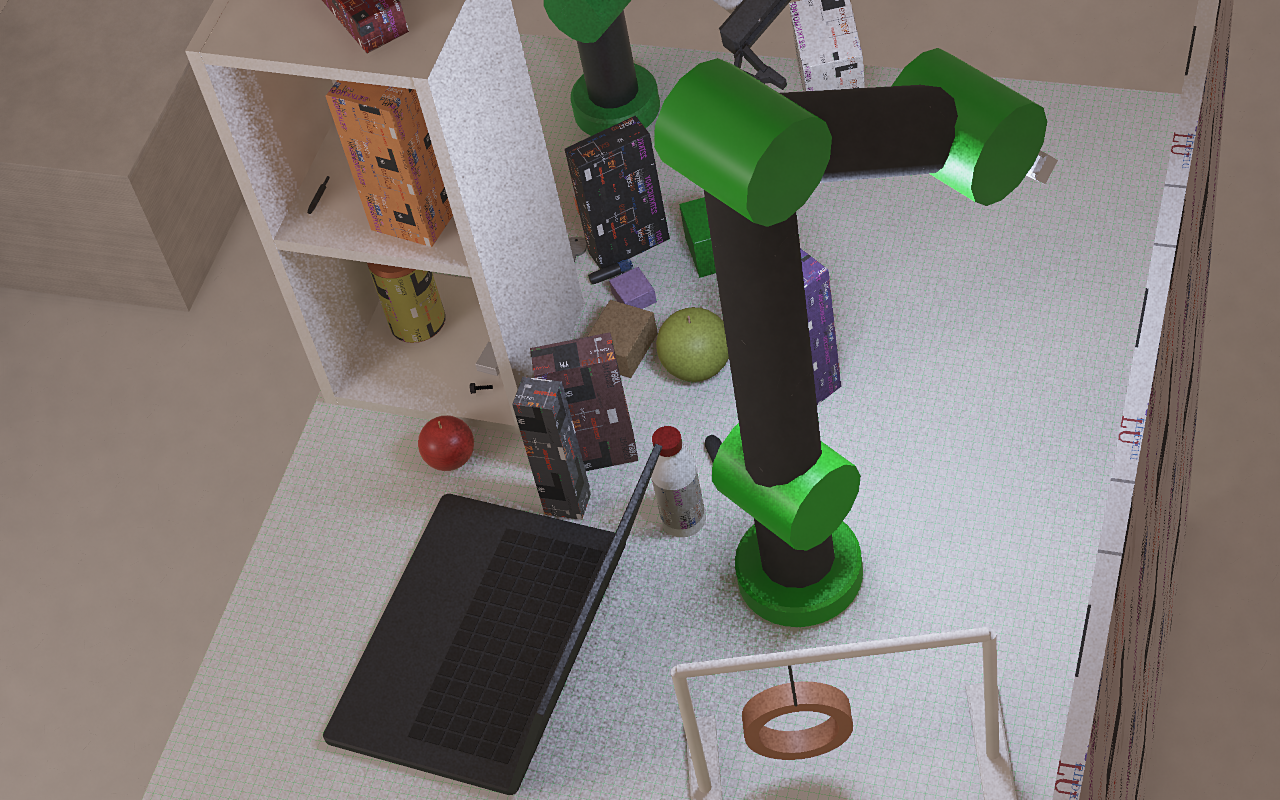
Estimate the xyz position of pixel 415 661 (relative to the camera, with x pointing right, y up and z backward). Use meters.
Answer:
(-0.232, -0.270, -2.374)

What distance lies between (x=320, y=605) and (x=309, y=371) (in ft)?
4.720

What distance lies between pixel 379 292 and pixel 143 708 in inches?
46.06

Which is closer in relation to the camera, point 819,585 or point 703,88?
point 703,88

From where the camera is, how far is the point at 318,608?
2.446 metres

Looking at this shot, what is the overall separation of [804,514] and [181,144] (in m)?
1.972

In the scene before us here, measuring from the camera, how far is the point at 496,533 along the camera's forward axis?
8.069ft

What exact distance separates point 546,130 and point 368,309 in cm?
35.3

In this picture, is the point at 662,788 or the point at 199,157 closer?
the point at 662,788

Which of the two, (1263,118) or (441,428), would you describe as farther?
(1263,118)

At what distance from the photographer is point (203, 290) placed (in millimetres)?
3992

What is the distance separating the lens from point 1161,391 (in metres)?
2.185

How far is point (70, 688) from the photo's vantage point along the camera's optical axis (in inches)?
138.59

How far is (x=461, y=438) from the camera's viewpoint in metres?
2.500

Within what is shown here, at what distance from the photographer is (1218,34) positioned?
7.755 feet

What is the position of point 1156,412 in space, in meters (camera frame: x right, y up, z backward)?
(0.482, -0.012, -2.146)

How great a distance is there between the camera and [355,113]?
2.229 m
